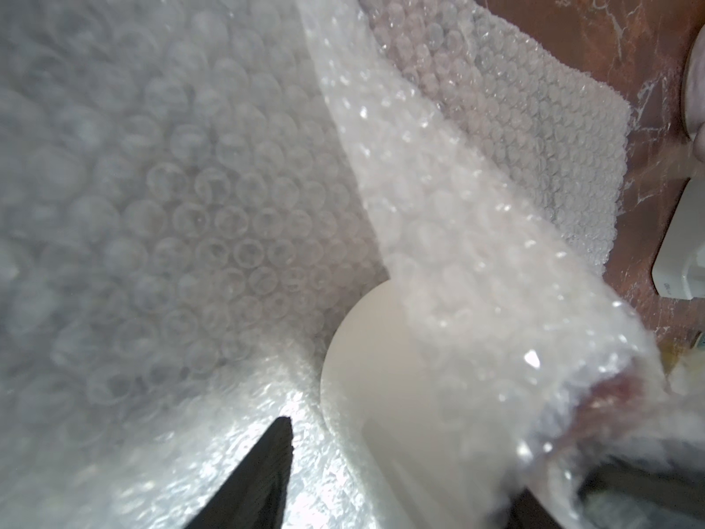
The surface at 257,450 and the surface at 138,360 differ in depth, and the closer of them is the surface at 257,450.
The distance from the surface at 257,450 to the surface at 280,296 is 5.0 cm.
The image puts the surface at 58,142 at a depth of 8.4 cm.
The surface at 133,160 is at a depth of 9.1 cm.
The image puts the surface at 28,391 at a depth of 8.9 cm.
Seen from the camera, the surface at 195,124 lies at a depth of 9.6 cm.
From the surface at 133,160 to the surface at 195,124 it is 2.0 cm.
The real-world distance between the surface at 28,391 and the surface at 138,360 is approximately 2.5 cm.
